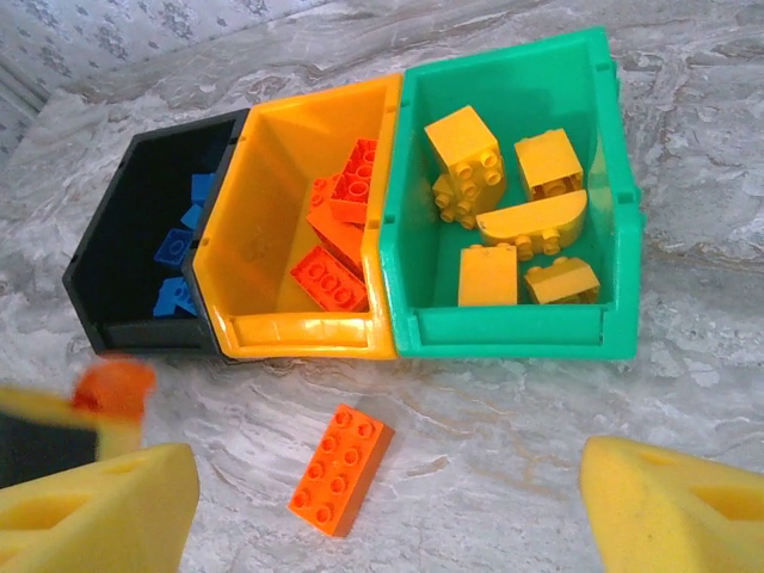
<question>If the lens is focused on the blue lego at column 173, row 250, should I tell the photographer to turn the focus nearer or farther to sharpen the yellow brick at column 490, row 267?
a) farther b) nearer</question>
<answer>b</answer>
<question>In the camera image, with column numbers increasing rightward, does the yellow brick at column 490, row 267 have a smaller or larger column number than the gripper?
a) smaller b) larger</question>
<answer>b</answer>
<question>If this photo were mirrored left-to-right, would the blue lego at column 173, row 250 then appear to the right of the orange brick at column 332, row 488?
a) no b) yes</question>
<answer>b</answer>
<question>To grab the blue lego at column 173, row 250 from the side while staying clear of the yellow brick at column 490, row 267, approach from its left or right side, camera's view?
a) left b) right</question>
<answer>a</answer>
